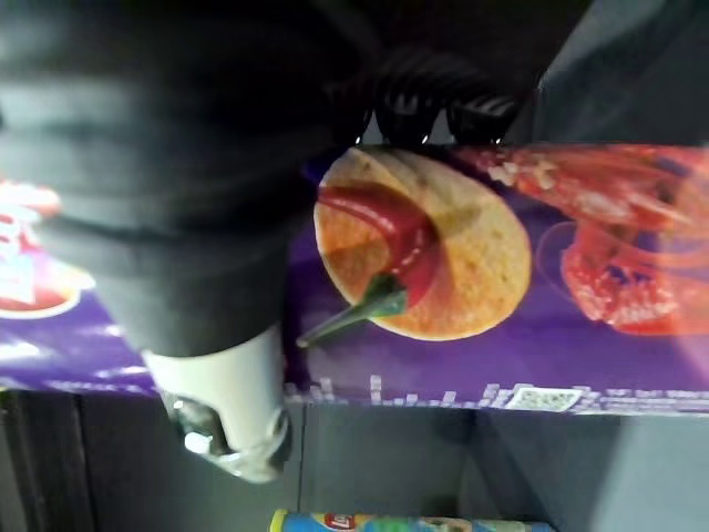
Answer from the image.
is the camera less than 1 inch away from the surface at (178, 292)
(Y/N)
N.
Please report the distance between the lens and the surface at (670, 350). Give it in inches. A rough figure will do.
3 inches.
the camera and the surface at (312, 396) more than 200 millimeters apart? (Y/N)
N.
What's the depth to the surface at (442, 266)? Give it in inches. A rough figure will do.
3 inches.
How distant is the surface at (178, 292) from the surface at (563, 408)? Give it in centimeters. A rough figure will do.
9 centimeters.
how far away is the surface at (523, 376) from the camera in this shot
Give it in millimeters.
80 millimeters.
